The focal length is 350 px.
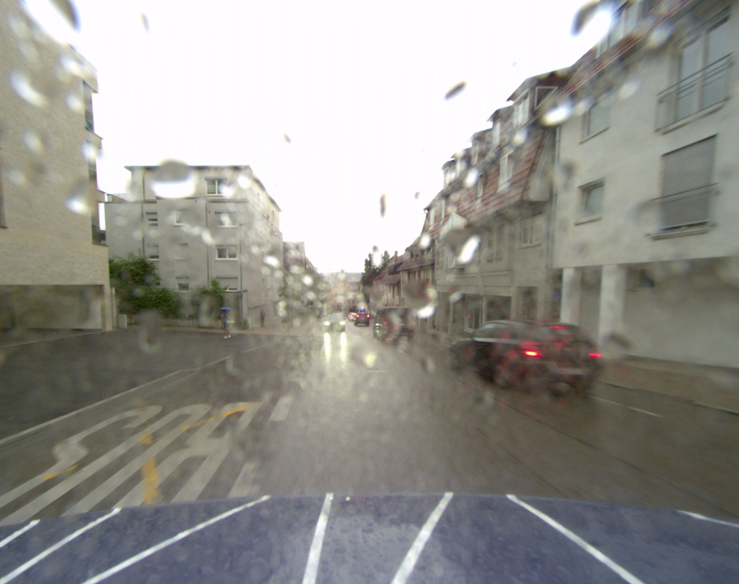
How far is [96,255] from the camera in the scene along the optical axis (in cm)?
1726

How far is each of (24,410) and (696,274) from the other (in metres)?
16.3

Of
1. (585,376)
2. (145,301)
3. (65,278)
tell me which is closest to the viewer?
(585,376)

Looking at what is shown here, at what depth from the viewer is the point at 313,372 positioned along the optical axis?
9.81 metres

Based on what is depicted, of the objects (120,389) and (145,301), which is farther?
(145,301)

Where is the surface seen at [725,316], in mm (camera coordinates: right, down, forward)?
(9215, 699, 10419)

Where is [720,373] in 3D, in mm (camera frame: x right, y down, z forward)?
(9038, 2168, 10217)

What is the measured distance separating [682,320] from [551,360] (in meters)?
8.32

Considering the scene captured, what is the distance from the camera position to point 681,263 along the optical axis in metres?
9.90

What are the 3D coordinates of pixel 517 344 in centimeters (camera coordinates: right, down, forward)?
(286, 105, 732)

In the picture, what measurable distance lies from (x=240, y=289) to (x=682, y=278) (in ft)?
87.8

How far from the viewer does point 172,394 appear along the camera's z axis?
7.13 meters

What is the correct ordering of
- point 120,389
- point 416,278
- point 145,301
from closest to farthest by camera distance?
point 120,389
point 145,301
point 416,278

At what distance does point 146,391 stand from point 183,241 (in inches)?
937

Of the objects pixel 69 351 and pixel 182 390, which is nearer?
pixel 182 390

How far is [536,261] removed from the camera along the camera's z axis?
52.5 ft

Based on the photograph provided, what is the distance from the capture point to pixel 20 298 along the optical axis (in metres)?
17.2

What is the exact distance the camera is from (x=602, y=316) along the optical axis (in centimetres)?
1228

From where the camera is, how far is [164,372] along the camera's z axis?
370 inches

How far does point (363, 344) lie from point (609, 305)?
10.1m

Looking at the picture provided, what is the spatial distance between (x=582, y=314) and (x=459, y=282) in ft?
31.7

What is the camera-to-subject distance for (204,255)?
27.6m

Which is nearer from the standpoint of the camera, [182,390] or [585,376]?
[585,376]
